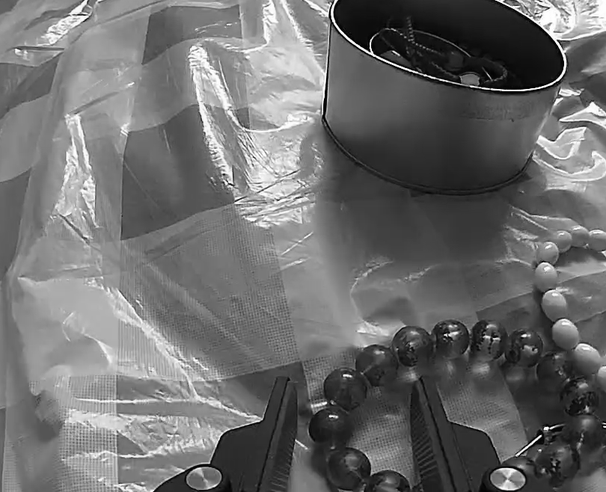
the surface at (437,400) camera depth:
3.9 inches
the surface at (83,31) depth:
9.9 inches
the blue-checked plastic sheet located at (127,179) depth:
6.6 inches
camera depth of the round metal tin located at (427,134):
5.9 inches
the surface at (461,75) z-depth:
7.1 inches
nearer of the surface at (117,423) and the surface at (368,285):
the surface at (117,423)
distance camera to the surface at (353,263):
5.7 inches
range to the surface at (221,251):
5.7 inches
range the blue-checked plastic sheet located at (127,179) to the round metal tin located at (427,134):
4.4 inches
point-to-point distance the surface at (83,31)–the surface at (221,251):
8.4 inches
